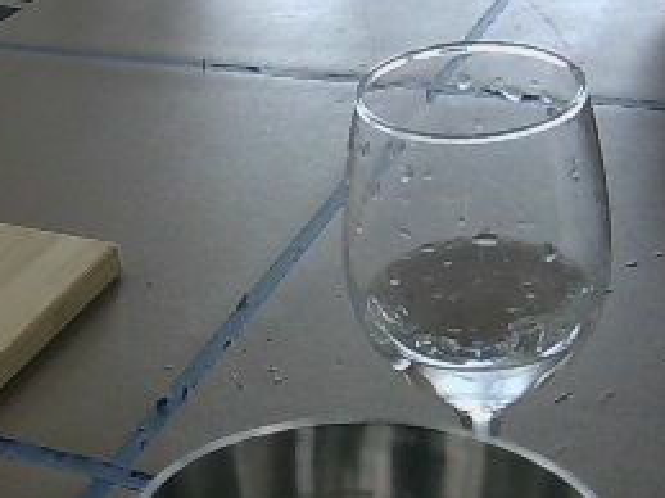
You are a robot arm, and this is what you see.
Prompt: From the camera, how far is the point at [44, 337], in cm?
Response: 57.8 centimeters

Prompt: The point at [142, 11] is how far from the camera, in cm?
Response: 94.8 centimeters

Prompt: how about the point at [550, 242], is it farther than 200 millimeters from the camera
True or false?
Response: true

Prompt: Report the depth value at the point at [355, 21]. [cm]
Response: 87.5 centimeters

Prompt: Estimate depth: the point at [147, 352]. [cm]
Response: 56.5 centimeters

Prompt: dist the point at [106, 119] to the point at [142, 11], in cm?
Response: 19.1 centimeters

